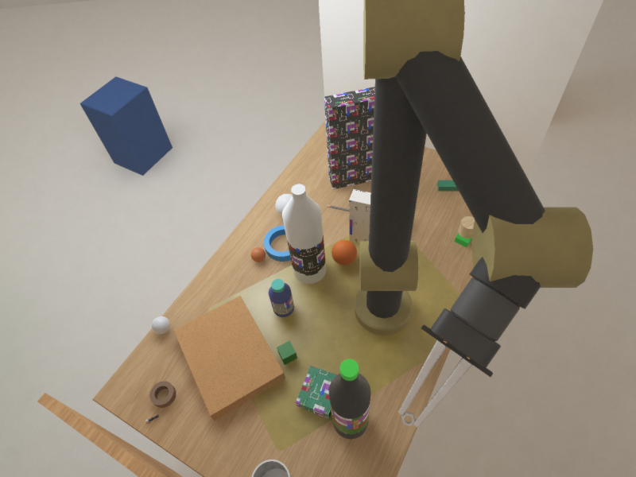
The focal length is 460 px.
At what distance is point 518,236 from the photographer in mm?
554

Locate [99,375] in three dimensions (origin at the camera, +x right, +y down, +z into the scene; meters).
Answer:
(-0.858, 0.539, 1.794)

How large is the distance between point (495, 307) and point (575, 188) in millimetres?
1968

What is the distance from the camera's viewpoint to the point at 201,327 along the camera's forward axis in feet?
3.565

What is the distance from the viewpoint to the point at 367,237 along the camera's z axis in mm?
1216

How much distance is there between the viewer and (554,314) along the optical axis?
1829mm

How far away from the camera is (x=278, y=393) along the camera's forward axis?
1.017 meters

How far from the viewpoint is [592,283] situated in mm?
1901

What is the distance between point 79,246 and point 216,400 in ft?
5.093

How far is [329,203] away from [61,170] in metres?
1.890

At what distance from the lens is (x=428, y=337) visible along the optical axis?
3.522ft

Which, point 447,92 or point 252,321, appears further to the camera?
point 252,321

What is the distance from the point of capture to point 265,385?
3.293 feet

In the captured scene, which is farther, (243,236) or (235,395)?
(243,236)

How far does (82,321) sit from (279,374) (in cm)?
131.4

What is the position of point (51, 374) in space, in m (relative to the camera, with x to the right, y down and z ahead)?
(-1.059, 0.538, 1.810)

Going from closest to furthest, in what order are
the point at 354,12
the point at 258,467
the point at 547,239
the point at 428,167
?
1. the point at 547,239
2. the point at 258,467
3. the point at 354,12
4. the point at 428,167
